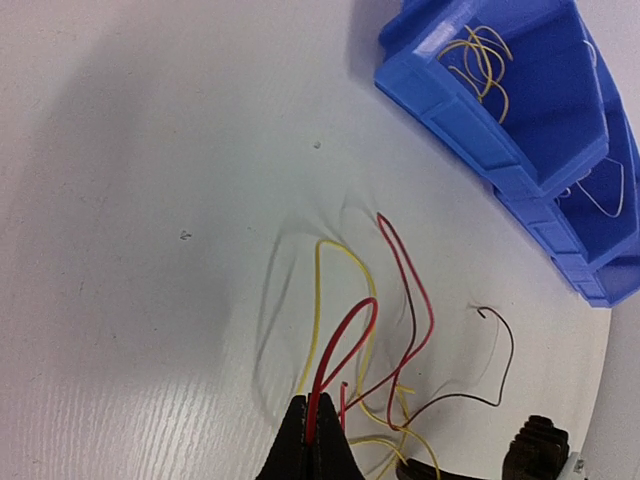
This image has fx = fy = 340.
**Question:** i need the depth for the spot at (x=524, y=382)
(in cm) Just the number.
**Answer:** 29

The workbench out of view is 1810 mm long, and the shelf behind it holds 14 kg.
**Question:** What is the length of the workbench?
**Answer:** 1810 mm

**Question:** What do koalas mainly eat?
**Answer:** Koalas mainly eat eucalyptus leaves.

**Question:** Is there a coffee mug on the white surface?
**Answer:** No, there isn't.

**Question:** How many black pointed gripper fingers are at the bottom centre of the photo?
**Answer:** Two

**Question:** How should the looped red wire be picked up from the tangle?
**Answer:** Grip it gently and untangle it slowly.

